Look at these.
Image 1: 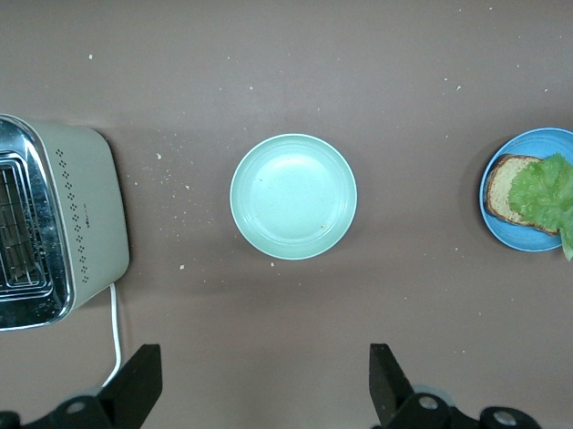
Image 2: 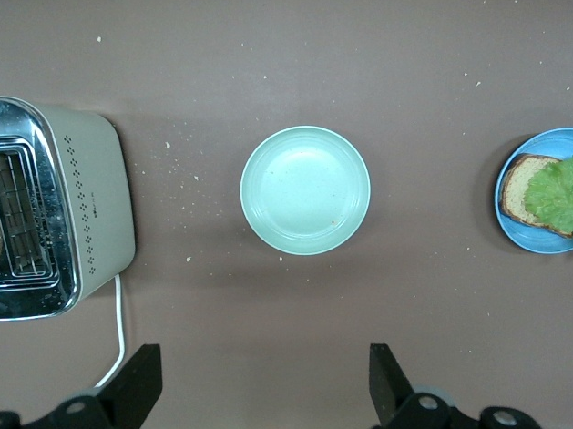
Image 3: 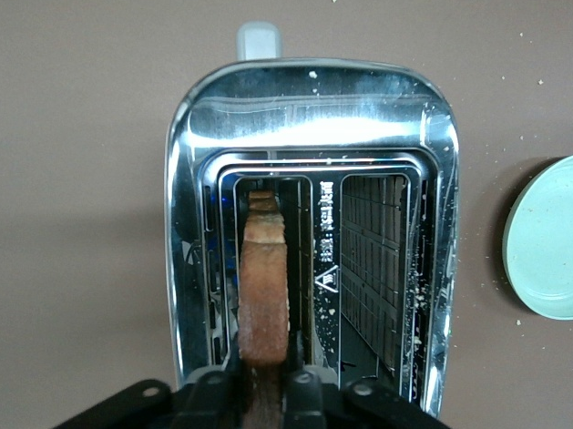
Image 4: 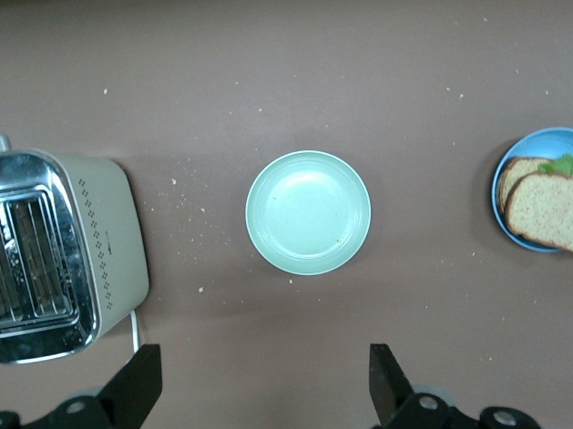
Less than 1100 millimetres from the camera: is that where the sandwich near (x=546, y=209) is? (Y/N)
Y
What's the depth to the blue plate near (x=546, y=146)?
565 millimetres
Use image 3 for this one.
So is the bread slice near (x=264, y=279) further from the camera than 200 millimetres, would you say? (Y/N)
N
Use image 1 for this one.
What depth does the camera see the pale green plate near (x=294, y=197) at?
569 millimetres
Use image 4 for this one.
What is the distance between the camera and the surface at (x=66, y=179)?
404 millimetres
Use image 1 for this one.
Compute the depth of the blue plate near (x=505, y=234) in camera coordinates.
569 millimetres
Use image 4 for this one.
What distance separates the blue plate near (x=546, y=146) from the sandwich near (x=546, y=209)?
110 millimetres
